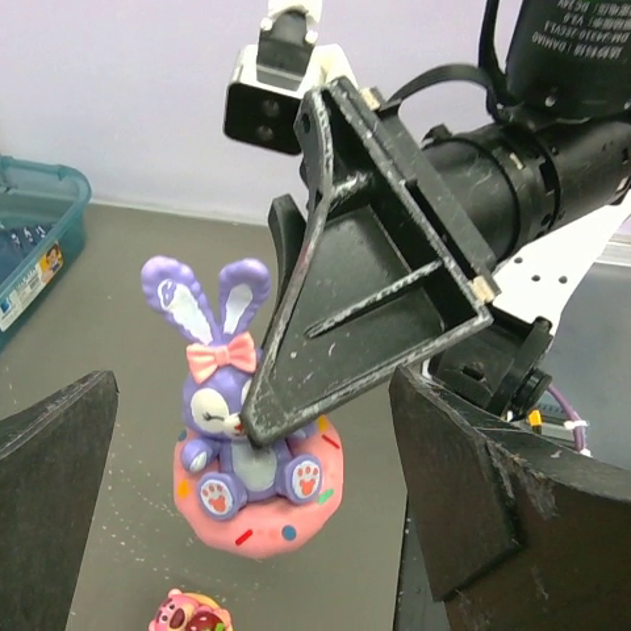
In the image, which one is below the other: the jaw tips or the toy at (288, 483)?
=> the toy at (288, 483)
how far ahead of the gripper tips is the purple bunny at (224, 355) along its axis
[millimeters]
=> 13 millimeters
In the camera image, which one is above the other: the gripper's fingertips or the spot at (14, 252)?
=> the spot at (14, 252)
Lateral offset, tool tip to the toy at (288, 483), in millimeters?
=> right by 12 millimeters
